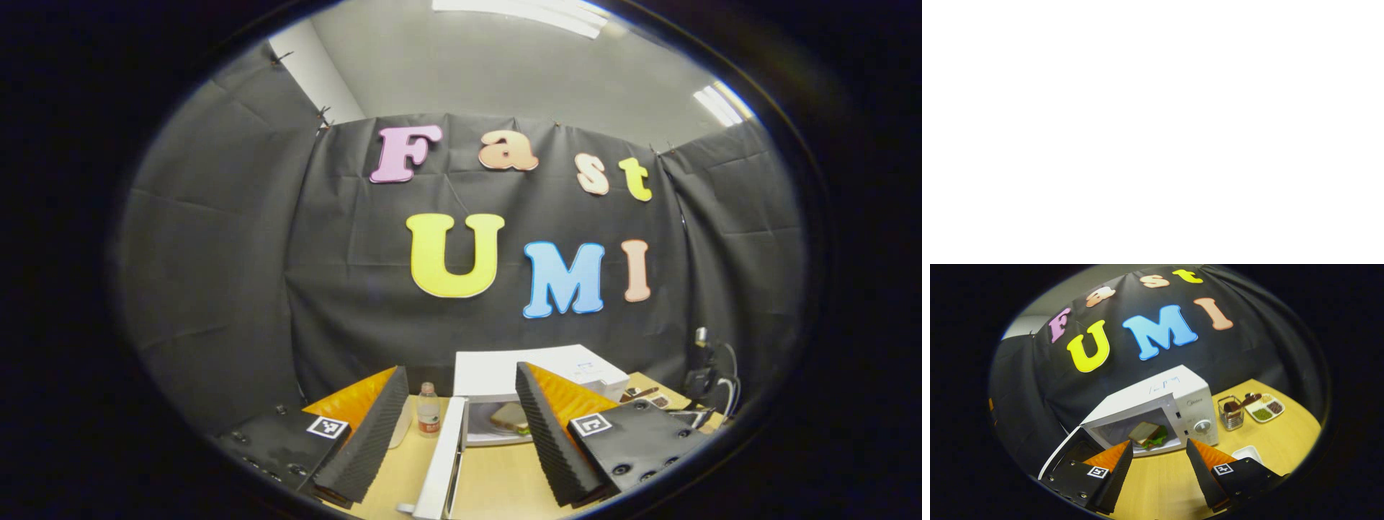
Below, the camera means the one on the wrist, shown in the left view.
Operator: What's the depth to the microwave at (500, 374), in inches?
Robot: Approximately 19.9 inches.
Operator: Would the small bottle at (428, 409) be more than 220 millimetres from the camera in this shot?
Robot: yes
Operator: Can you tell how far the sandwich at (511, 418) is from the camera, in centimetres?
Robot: Somewhere near 51.4 centimetres.
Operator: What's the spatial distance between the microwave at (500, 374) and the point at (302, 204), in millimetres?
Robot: I get 1006 millimetres.
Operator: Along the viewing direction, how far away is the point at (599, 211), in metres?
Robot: I'd estimate 0.880 metres.
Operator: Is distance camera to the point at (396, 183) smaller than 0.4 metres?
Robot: no
